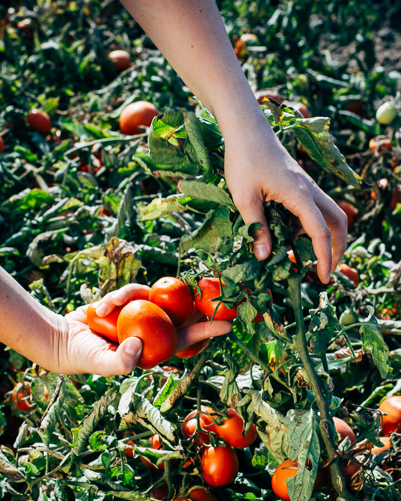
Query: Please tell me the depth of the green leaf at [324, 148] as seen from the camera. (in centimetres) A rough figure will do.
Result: about 70 centimeters
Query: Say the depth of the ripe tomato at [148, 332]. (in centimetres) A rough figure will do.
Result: about 68 centimeters
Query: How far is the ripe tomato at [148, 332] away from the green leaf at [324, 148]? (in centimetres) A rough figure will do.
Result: about 24 centimeters
